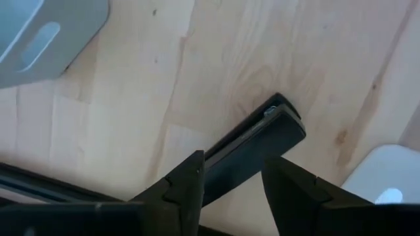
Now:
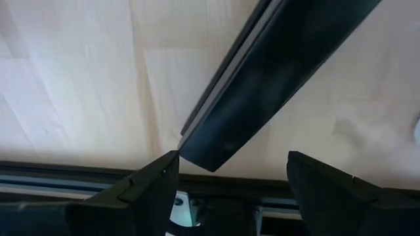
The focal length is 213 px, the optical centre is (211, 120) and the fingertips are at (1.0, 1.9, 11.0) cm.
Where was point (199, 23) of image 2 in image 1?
[207, 120]
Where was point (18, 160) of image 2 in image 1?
[27, 170]
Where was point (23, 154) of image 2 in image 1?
[36, 165]
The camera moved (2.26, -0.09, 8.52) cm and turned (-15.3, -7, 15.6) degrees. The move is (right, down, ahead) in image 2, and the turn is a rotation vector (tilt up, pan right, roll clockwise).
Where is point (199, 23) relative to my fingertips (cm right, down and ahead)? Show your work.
Same point in image 1: (207, 120)
Lens distortion: small
Without the rotation = (207, 120) rotated by (15.3, 7, -15.6) degrees = (225, 60)
Parallax in y = 60 - 23 = 37 px
Pixels from centre = 60 - 120 = -60 px
Depth = (focal length × move down - pixels from centre × move ahead) / parallax = (213 × (-0.09) - (-60) × 8.52) / 37 = (-19.17 - (-511.2)) / 37 = 492.03 / 37 = 13.3 cm
Right of the camera = (x - centre x) × depth / focal length = (199 - 211) × 13.3 / 213 = -0.7 cm
Down from the camera = (y - centre y) × depth / focal length = (23 - 120) × 13.3 / 213 = -6.1 cm
Offset = (right, down, depth) - fingertips = (-0.7, -6.1, 13.3) - (1.0, 1.9, 11.0) = (-1.7, -8.0, 2.3) cm
Would closing now pinch that exact spot? no
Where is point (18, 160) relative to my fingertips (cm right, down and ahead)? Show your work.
Same point in image 1: (27, 170)
Lens distortion: small
Without the rotation = (27, 170) rotated by (15.3, 7, -15.6) degrees = (85, 149)
Parallax in x = 85 - 18 = 67 px
Pixels from centre = 85 - 211 = -126 px
Depth = (focal length × move right - pixels from centre × move ahead) / parallax = (213 × 2.26 - (-126) × 8.52) / 67 = (481.38 - (-1073.52)) / 67 = 1554.9 / 67 = 23.2 cm
Right of the camera ≈ -21.3 cm
Down from the camera ≈ 4.5 cm
Offset = (right, down, depth) - fingertips = (-21.3, 4.5, 23.2) - (1.0, 1.9, 11.0) = (-22.3, 2.6, 12.2) cm
Would closing now pinch that exact spot? no
